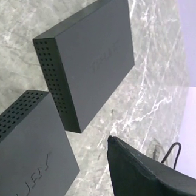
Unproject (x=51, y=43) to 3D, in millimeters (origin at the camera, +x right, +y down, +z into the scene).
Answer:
(-38, -44, 192)

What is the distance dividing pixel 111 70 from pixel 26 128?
149 millimetres

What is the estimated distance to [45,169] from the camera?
0.182 metres

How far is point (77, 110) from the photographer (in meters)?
0.224

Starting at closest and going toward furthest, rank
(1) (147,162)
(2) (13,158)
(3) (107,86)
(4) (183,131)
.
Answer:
(1) (147,162), (2) (13,158), (3) (107,86), (4) (183,131)

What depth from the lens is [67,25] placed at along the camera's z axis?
8.32 inches

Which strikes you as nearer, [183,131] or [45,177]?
[45,177]

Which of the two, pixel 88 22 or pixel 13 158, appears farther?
pixel 88 22

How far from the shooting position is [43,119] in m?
0.177

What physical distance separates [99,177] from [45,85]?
18.5cm

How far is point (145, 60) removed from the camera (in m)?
0.475

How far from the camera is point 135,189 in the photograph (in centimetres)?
9.8

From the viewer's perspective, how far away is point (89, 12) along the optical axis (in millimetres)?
241

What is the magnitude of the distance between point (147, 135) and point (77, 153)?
0.288 metres

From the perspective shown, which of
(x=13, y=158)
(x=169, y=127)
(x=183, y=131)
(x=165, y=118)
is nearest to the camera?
(x=13, y=158)

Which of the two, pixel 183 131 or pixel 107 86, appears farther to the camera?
pixel 183 131

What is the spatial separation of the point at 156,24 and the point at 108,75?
291mm

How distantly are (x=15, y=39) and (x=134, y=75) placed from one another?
10.88 inches

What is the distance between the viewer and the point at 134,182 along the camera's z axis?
0.325 ft

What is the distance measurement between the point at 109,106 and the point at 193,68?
64.4 cm

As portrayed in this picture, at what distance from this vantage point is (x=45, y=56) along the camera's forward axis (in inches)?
7.95

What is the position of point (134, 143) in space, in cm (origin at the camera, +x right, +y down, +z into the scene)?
(6.8, 8.6, 46.4)

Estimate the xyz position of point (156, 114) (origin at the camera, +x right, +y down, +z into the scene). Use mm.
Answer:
(135, 41, 589)
